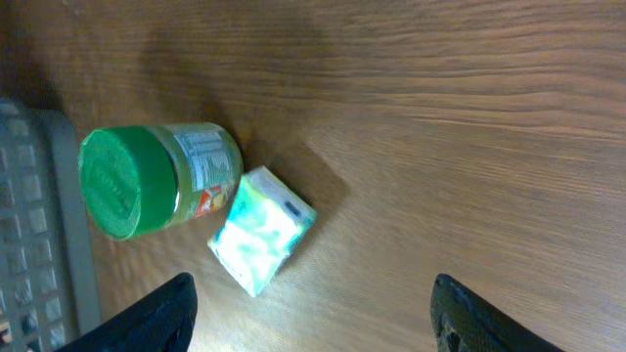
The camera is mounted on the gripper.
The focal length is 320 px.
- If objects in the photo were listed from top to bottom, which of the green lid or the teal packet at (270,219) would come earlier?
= the green lid
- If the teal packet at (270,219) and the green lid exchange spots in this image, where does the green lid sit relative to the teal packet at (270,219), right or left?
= right
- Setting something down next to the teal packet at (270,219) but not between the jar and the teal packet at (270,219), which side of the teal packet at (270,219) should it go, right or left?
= right
